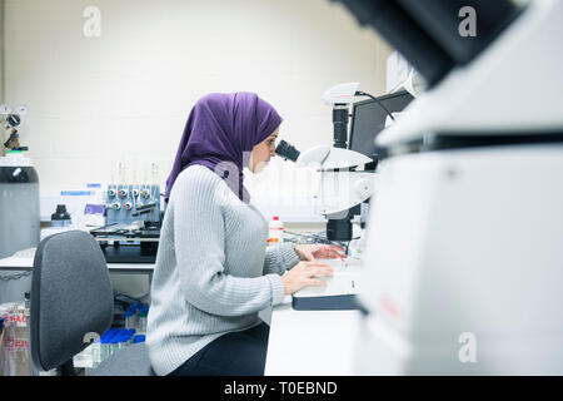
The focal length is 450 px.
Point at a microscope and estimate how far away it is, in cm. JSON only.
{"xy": [338, 198], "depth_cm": 129.3}
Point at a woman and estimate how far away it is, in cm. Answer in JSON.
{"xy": [222, 246], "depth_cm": 119.6}
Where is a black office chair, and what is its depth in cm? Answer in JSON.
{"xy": [75, 307], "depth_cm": 128.7}
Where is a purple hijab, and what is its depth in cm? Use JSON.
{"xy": [224, 137], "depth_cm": 132.9}
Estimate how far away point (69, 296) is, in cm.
126.9
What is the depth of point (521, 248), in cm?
52.8
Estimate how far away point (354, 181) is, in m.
1.280
